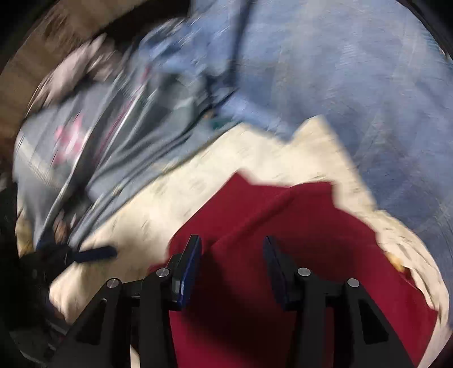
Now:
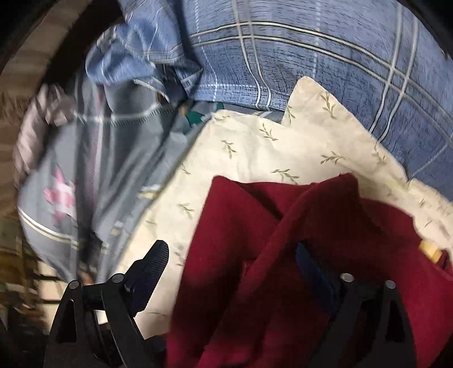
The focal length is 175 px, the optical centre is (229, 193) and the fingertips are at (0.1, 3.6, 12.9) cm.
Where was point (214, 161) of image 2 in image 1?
[228, 158]
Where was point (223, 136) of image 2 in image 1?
[240, 143]
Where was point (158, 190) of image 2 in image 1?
[171, 167]
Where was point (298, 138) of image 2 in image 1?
[297, 158]
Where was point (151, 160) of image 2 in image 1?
[169, 144]
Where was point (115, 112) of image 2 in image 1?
[152, 94]
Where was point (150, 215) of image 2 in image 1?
[157, 185]
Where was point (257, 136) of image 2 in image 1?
[266, 149]
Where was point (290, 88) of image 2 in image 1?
[300, 123]
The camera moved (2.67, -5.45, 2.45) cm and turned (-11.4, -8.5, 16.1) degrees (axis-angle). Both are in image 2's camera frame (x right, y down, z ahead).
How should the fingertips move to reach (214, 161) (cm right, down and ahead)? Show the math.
Match in image 1: (228, 158)
Lens distortion: small
Without the rotation = (228, 158) rotated by (11.4, 8.5, -16.1) degrees = (239, 118)
Shift in y = 118 - 161 = -43 px
Pixels from centre = 118 - 193 = -75 px
Depth = (focal length · move down - pixels from centre · move ahead) / shift = (175 · (-5.45) - (-75) · 2.45) / (-43) = (-953.75 - (-183.75)) / (-43) = -770 / (-43) = 17.9 cm
Right of the camera = (x - centre x) · depth / focal length = (214 - 229) · 17.9 / 175 = -1.5 cm
Down from the camera = (y - centre y) · depth / focal length = (161 - 193) · 17.9 / 175 = -3.3 cm
Offset = (right, down, depth) - fingertips = (-1.5, -3.3, 17.9) - (0.1, 3.6, 12.9) = (-1.6, -6.9, 5.0) cm
Would closing now pinch that exact spot? no
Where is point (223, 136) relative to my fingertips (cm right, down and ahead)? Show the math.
Match in image 1: (240, 143)
Lens distortion: small
Without the rotation = (240, 143) rotated by (11.4, 8.5, -16.1) degrees = (247, 97)
Shift in y = 97 - 136 = -39 px
Pixels from centre = 97 - 193 = -96 px
Depth = (focal length · move down - pixels from centre · move ahead) / shift = (175 · (-5.45) - (-96) · 2.45) / (-39) = (-953.75 - (-235.2)) / (-39) = -718.55 / (-39) = 18.4 cm
Right of the camera ≈ -0.6 cm
Down from the camera ≈ -6.3 cm
Offset = (right, down, depth) - fingertips = (-0.6, -6.3, 18.4) - (0.1, 3.6, 12.9) = (-0.7, -9.9, 5.5) cm
Would closing now pinch that exact spot? no
